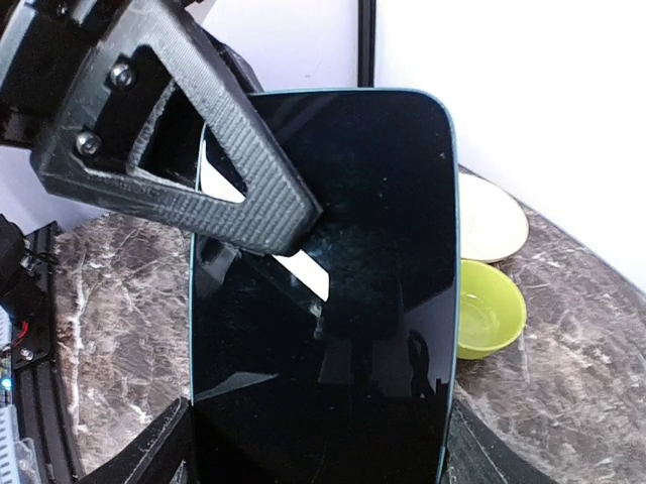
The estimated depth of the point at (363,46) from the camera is 27.2 in.
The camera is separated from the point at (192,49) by 2.9 in.
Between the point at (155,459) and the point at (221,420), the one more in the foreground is the point at (155,459).
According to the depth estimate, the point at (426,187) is 3.2 in from the camera.
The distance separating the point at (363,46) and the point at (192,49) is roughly 29.4 in.
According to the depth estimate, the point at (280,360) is 3.4 in from the camera.
